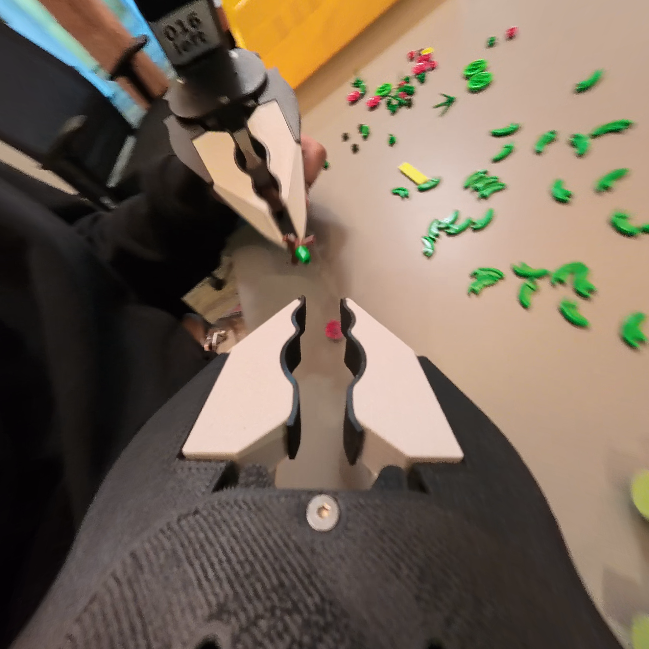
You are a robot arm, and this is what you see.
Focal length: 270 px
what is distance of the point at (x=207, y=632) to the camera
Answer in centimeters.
~3.8 centimeters

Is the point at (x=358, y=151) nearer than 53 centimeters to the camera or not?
Yep

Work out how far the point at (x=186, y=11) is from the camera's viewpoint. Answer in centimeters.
~16.9 centimeters

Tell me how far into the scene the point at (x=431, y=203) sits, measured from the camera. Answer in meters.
~0.220 meters

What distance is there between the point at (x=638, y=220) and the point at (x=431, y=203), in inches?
~4.7 inches

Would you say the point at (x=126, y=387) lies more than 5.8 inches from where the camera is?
Yep

